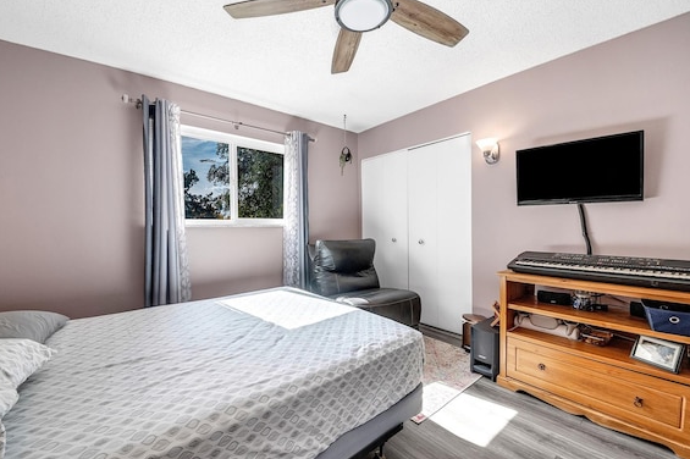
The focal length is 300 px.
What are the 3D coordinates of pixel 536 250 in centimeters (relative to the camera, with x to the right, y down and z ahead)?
(165, 19, 262)

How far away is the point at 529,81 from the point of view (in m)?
2.66

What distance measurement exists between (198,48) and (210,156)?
108cm

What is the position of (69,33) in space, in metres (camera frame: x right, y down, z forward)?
(-1.87, -1.33, 2.00)

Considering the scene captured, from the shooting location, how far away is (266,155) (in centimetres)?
349

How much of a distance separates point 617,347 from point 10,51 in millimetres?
4584

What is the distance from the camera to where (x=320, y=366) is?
121 centimetres

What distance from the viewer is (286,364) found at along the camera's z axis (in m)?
1.22

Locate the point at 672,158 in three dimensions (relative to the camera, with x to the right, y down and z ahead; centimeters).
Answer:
(215, -47, 203)

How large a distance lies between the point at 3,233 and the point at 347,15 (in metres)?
2.70

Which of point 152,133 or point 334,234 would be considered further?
point 334,234

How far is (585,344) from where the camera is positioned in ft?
6.65

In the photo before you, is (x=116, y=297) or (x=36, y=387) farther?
(x=116, y=297)

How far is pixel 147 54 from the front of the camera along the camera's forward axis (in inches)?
89.8

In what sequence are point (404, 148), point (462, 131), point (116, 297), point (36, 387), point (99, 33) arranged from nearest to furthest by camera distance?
1. point (36, 387)
2. point (99, 33)
3. point (116, 297)
4. point (462, 131)
5. point (404, 148)

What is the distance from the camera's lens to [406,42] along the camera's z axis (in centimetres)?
221

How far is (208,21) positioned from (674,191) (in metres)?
3.23

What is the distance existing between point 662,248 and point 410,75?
88.6 inches

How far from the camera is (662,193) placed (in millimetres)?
2059

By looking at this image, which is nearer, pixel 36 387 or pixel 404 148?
pixel 36 387

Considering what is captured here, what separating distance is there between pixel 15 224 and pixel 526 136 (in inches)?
160

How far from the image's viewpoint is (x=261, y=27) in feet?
6.57

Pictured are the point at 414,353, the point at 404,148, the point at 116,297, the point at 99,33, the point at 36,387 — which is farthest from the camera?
the point at 404,148
